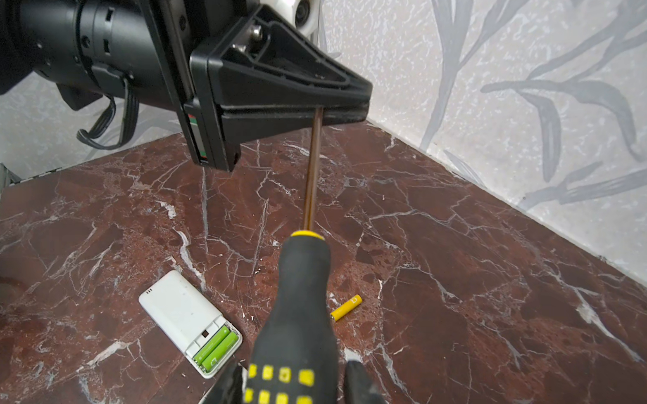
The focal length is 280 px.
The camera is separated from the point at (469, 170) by fifty-eight centimetres.
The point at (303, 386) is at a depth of seven centimetres.
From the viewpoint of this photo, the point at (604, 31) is forty centimetres away.
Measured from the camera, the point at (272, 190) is forty-eight centimetres away.
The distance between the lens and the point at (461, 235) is forty-five centimetres.
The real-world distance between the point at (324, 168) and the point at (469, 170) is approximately twenty-eight centimetres.
